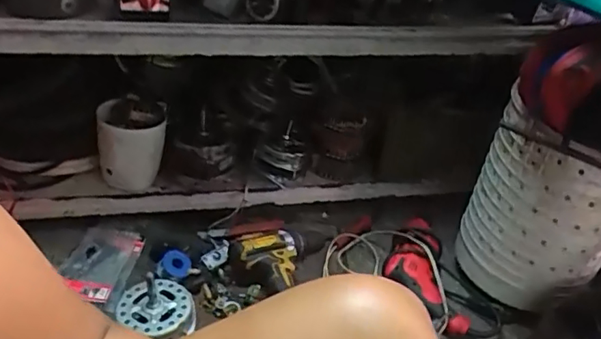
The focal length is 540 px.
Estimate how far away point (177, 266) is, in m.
0.961
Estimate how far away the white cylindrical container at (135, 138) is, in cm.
105.1
